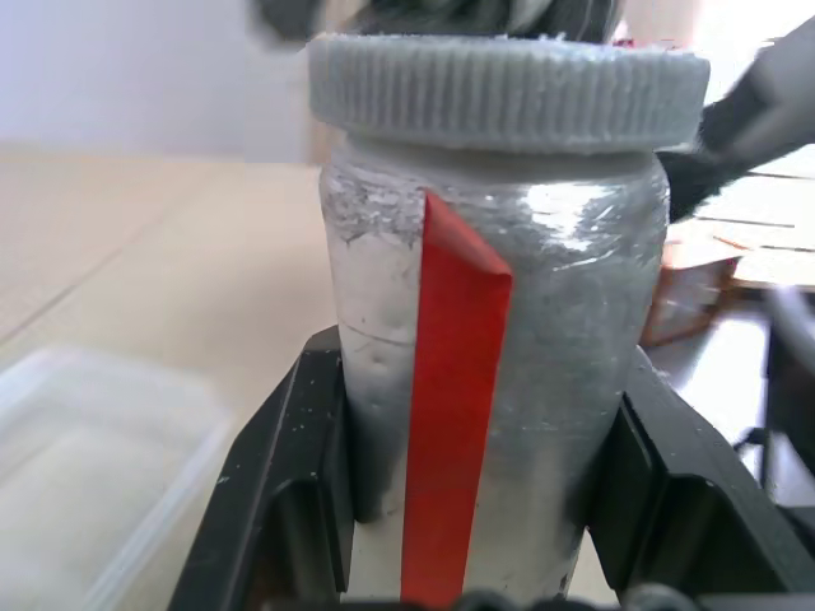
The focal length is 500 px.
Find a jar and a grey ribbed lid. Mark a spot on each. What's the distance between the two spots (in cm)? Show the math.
Jar: pixel (532, 136), depth ≈ 5.3 cm
Grey ribbed lid: pixel (377, 96), depth ≈ 5.5 cm
Difference in the image plane ≈ 1.7 cm
Depth difference = 5.5 - 5.3 = 0.2 cm
Total distance = √(difference in the image plane² + depth difference²) = √(1.7² + 0.2²) = 1.7 cm
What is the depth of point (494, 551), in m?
0.071
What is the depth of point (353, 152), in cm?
6.0
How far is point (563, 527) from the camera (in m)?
0.073
